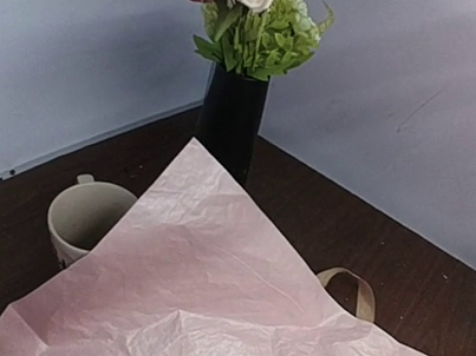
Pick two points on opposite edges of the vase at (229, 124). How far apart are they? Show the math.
Physical size ≈ 8.2 cm
Endpoints: (200, 117), (258, 132)
Size in pixels = √((258 − 200)² + (132 − 117)²) = 60 px
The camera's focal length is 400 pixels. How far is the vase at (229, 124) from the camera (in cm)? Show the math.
Distance = focal length × physical size ÷ size in pixels = 400 × 8.2 ÷ 60 = 54.7 cm
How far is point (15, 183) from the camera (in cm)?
48.9
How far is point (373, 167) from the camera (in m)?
0.77
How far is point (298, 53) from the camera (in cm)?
47.6
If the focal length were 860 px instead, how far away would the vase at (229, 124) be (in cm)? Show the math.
Distance = focal length × physical size ÷ size in pixels = 860 × 8.2 ÷ 60 = 117.5 cm
